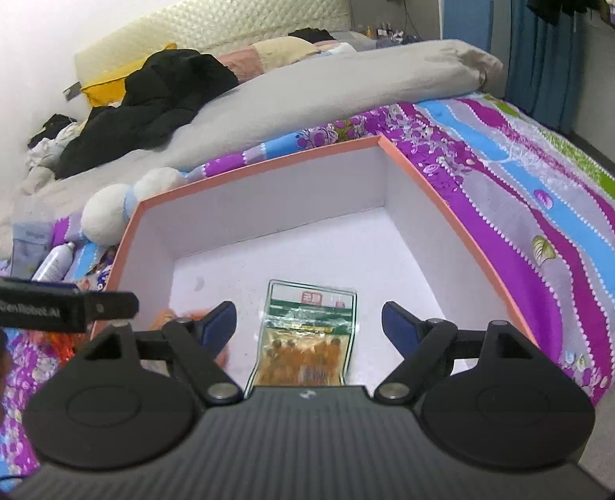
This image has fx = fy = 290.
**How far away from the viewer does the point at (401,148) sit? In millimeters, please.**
~514 mm.

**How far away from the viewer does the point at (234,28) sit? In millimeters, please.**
~1349 mm.

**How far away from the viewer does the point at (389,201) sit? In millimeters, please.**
~383 mm.

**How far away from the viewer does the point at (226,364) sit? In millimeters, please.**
~299 mm.

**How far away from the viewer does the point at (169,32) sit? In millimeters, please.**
~1248 mm.

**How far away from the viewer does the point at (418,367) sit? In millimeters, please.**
~66 mm.

